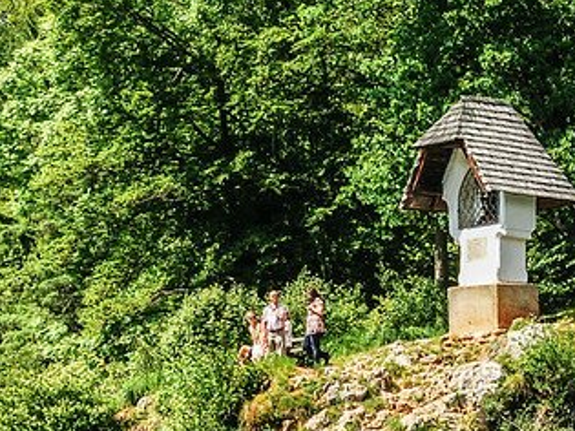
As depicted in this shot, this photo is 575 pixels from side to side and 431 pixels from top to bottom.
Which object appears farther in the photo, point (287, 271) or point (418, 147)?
point (287, 271)

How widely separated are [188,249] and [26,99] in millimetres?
13389

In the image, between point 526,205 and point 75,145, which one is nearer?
point 526,205

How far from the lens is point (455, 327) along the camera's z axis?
26422 millimetres

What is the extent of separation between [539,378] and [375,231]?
1124 centimetres

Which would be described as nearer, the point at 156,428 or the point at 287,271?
the point at 156,428

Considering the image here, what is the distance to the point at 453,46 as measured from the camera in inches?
1251

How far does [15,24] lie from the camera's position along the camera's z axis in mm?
61484

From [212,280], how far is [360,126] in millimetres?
5538

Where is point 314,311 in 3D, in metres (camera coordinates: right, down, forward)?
(0.54, 1.90, 27.28)

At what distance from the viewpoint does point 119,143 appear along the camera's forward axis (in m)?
37.1

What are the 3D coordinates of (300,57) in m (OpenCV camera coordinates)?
(0.34, -4.10, 36.25)

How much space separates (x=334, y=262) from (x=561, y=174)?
32.5ft

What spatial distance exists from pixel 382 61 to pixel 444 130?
18.7 feet

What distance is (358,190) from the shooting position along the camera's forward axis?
32453mm

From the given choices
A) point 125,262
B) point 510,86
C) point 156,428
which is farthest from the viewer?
point 125,262

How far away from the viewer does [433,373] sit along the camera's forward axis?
81.0ft

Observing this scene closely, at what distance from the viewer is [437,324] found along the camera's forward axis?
29512 mm

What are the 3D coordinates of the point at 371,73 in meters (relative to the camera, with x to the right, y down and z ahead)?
(2.02, -3.40, 33.50)

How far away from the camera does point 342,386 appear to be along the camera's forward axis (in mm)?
25003

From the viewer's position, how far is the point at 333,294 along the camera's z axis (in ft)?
107

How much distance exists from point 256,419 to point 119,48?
48.1ft

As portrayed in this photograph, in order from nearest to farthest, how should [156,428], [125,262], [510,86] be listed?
1. [156,428]
2. [510,86]
3. [125,262]
